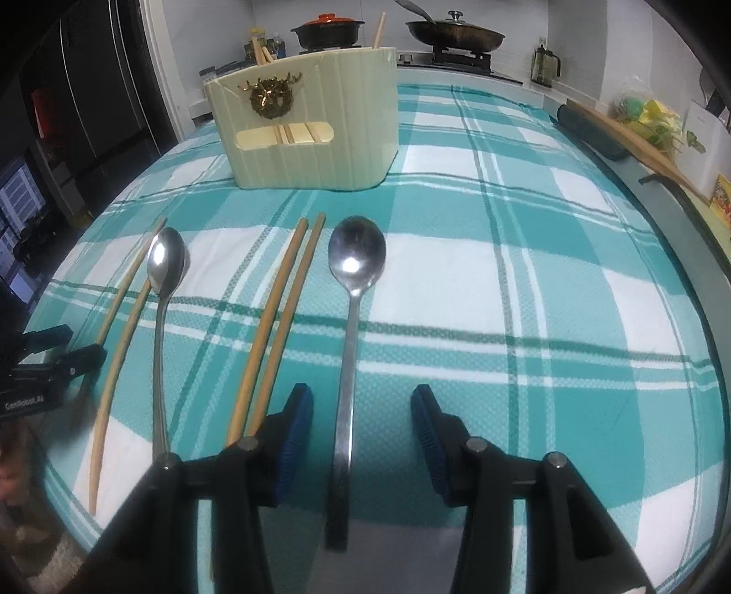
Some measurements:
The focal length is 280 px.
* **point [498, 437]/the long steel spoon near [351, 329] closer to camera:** point [498, 437]
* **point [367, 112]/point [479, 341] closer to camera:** point [479, 341]
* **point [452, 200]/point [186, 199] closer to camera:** point [452, 200]
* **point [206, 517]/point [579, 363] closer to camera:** point [206, 517]
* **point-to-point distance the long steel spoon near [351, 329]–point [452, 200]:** 15 cm
